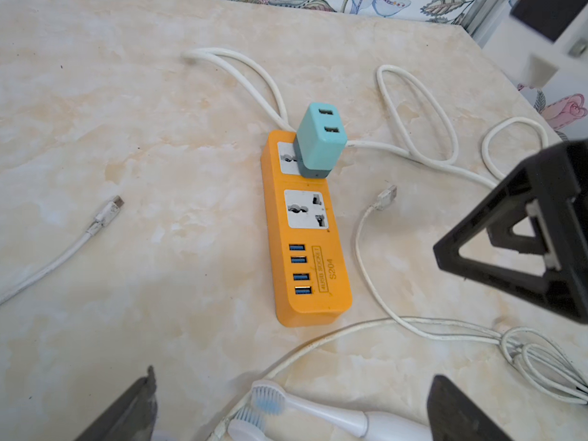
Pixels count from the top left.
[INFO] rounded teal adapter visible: YES
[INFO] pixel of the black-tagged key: Can't see any black-tagged key
